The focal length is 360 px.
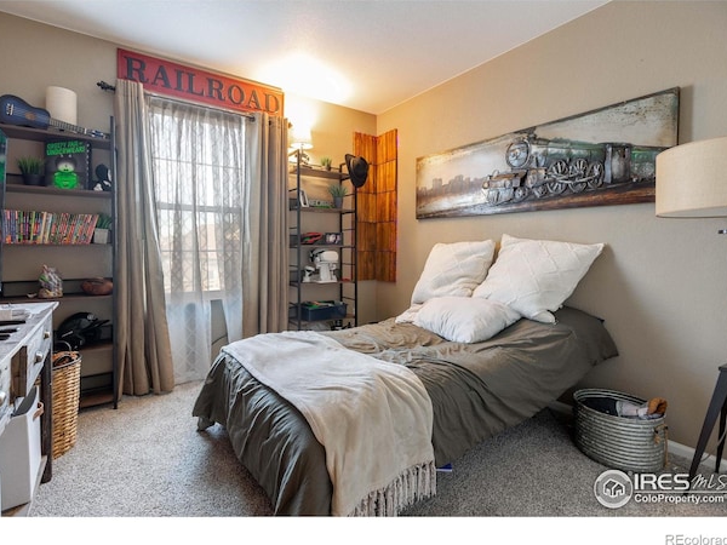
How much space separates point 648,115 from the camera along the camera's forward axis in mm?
2009

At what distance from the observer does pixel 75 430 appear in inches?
75.3

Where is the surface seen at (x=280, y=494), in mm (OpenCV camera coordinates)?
(-265, 706, 1147)

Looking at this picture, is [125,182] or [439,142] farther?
[439,142]

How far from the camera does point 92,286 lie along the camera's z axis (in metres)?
2.33

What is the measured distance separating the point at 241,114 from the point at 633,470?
11.3ft

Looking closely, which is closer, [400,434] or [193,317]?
[400,434]

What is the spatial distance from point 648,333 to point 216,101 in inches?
135

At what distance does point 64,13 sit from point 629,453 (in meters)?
4.02

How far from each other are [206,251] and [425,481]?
7.72 feet

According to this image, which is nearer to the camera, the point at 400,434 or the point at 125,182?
the point at 400,434

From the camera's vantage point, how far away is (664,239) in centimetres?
199

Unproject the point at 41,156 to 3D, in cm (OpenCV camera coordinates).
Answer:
(-210, -75, 231)

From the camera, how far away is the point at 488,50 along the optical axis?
2671 mm

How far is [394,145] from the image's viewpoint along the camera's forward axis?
12.1ft

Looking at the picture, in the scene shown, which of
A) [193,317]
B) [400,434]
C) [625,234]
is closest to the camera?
[400,434]

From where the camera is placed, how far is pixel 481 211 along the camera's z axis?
2.87 meters

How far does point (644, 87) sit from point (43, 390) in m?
3.43

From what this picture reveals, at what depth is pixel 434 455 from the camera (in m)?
1.38

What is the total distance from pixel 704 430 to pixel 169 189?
11.1 feet

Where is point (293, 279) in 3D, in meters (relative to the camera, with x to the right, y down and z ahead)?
(-0.66, 0.06, 3.43)

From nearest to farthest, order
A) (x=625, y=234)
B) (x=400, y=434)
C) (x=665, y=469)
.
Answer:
(x=400, y=434) < (x=665, y=469) < (x=625, y=234)

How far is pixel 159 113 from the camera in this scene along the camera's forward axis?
2.67 m
